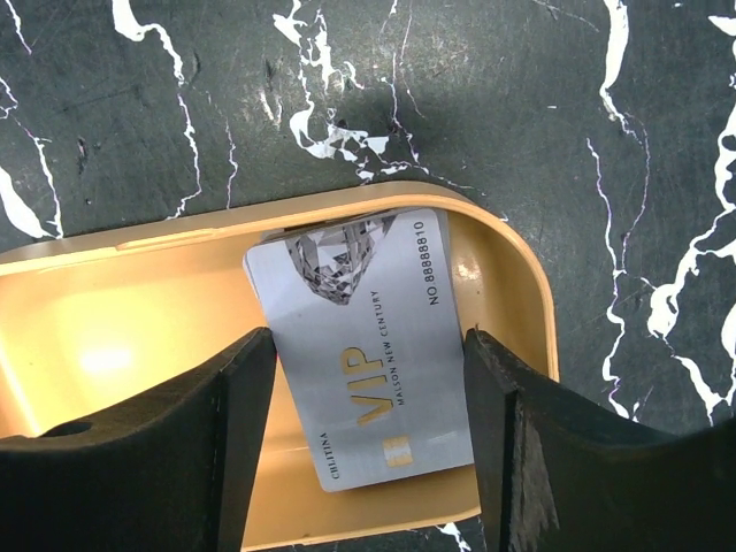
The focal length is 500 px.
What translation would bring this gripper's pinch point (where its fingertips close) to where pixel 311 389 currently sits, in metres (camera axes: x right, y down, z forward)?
(-0.017, 0.015, 0.003)

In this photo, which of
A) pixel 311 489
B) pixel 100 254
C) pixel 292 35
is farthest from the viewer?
pixel 311 489

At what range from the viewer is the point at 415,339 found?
0.481ft

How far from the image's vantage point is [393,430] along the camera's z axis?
15.7 centimetres

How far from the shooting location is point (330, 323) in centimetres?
14.6

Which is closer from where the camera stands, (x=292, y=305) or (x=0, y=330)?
(x=292, y=305)

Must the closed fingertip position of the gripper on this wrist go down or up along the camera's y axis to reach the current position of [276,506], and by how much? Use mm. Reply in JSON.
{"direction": "down", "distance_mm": 59}

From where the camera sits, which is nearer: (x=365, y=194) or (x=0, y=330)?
(x=365, y=194)

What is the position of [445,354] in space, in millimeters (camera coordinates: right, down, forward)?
(23, 24, 148)

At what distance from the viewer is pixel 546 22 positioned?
0.149 m

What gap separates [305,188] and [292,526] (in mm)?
109

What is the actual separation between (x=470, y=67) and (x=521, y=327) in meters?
0.082

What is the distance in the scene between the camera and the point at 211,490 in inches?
3.28

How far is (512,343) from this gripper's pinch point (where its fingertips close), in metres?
0.050

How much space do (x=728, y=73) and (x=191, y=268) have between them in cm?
18.4

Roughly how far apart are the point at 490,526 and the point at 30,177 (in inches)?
6.70

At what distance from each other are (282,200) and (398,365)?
60 mm

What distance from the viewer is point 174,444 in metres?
0.072

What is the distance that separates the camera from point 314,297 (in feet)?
0.470

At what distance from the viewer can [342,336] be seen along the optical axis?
147 mm

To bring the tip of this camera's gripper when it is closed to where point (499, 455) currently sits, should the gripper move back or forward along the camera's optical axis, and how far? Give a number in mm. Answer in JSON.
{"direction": "back", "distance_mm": 66}

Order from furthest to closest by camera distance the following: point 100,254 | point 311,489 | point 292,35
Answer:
point 311,489 > point 292,35 > point 100,254

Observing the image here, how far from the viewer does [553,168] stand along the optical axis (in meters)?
0.161

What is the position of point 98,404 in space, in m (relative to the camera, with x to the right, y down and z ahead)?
(-0.098, 0.047, 0.185)

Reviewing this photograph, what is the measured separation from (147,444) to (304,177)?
11.1 centimetres

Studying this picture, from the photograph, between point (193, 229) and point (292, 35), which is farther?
point (292, 35)

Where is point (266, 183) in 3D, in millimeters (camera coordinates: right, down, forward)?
(-33, -30, 165)
